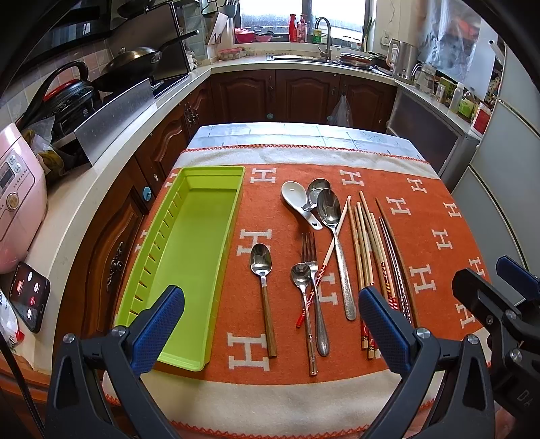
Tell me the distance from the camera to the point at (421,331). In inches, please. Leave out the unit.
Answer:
2.4
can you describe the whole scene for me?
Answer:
a table with a patterned orange cloth stands in the middle of a kitchen, holding a green tray and a spread of spoons, a fork and chopsticks. counters with dark wooden cabinets wrap around it, with a sink under the window at the back. parts of a black and blue gripper show at the bottom and right edges.
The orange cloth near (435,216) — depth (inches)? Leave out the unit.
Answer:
12.7
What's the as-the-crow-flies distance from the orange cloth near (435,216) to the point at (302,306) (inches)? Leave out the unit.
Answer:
13.1
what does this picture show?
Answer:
a robot gripper's view of a kitchen table set with cutlery and an empty green tray.
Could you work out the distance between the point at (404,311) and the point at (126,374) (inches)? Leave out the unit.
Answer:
11.6
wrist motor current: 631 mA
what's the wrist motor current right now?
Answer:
the wrist motor current is 631 mA.
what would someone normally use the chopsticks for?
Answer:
picking up food to eat
